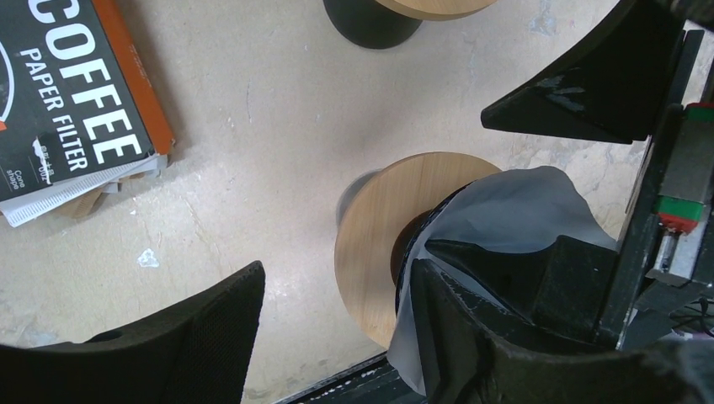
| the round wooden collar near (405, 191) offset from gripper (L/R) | 3.1cm right |
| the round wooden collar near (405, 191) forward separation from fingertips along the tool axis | 5.2cm |
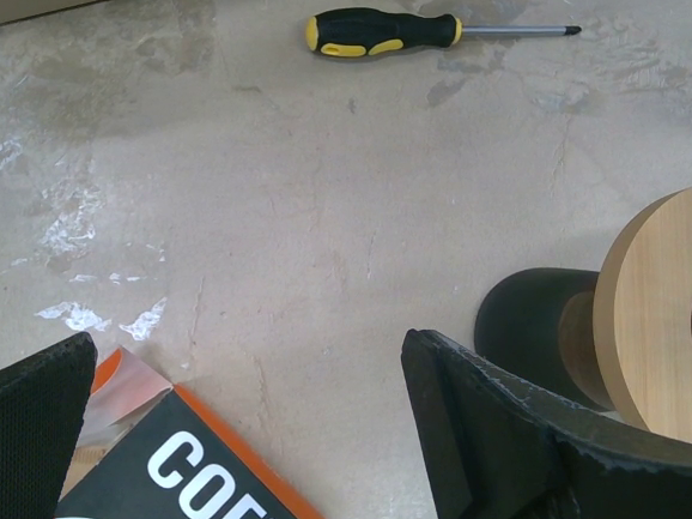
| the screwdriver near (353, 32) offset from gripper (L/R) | 5.1cm right |
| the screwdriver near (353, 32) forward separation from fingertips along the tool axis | 23.7cm |
